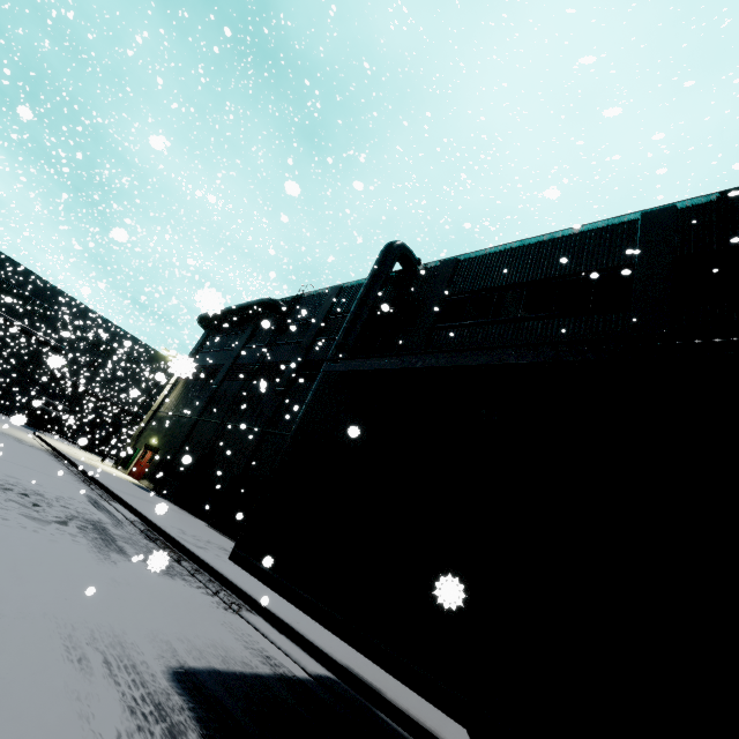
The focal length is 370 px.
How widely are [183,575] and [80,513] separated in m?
3.93

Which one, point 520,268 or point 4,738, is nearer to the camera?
point 4,738

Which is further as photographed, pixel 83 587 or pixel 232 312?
pixel 232 312

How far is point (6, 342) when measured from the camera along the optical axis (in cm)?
4203

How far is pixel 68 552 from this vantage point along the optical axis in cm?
623

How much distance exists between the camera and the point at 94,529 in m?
8.51

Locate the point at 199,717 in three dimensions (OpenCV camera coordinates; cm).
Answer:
(-156, 318, 338)

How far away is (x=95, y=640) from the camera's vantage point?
12.8 feet

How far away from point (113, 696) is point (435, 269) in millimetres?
17975

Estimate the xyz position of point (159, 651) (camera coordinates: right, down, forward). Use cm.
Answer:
(-242, 326, 426)

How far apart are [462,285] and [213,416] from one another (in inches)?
673

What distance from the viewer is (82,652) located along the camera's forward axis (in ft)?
11.7

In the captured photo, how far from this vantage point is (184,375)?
235cm

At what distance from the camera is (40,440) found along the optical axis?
26.5 m

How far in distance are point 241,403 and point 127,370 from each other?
38426 mm

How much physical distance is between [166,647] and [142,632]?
14.9 inches

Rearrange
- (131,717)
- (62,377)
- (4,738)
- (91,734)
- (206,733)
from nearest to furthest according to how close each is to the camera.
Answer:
(4,738), (91,734), (131,717), (206,733), (62,377)

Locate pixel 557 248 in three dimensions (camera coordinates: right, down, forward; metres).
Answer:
(7.34, -4.72, 14.46)

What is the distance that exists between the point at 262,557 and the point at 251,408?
18.1 meters

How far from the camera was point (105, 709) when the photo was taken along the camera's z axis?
2971mm

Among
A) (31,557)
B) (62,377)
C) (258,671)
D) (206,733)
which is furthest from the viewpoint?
(62,377)

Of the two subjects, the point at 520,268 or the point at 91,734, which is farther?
the point at 520,268

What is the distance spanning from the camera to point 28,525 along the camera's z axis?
6.73m
